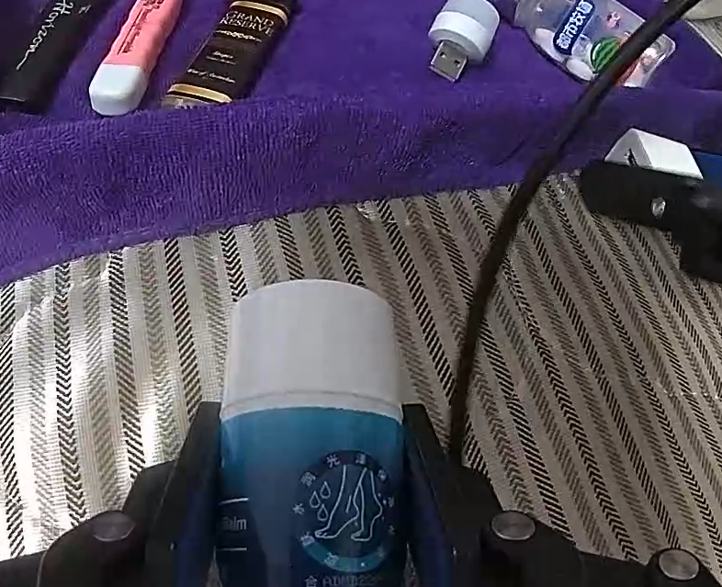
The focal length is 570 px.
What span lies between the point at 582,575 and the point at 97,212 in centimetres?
13.1

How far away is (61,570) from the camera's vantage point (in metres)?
0.063

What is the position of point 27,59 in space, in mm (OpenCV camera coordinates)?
(-111, -79, 154)

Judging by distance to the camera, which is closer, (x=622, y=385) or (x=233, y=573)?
(x=233, y=573)

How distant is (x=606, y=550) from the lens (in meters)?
0.126

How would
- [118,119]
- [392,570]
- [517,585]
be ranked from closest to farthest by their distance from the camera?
[517,585] < [392,570] < [118,119]

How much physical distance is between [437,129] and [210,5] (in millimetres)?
116

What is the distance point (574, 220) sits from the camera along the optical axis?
0.185m

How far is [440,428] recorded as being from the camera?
137 mm

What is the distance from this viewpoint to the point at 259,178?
0.468 ft

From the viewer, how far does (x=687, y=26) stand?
0.752 ft

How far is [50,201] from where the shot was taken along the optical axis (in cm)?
12.3

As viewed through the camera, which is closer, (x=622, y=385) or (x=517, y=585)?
(x=517, y=585)

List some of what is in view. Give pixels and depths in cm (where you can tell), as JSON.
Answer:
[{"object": "black cable", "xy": [516, 208]}, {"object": "purple towel", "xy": [319, 153], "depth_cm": 14.4}, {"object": "white-and-blue foot balm stick", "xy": [309, 464], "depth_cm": 9.0}]

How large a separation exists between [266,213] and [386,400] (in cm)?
7.4

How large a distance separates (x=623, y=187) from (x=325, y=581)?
0.147m

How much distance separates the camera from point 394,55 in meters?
0.204

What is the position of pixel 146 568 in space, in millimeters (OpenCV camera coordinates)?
(-30, 40, 70)
